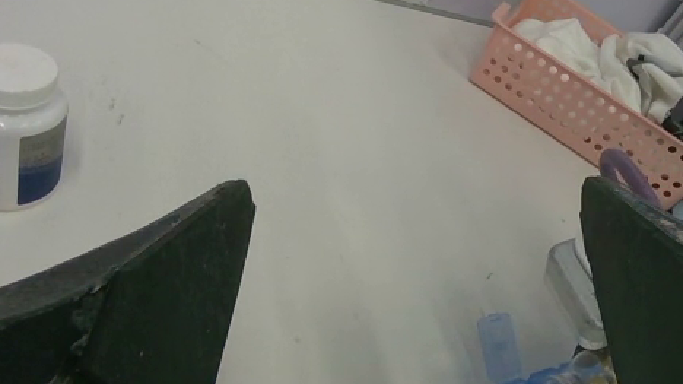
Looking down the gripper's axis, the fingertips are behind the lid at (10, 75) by 11.8 cm.
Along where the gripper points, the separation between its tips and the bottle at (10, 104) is 10.5 cm.
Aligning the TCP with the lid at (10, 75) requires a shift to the left.
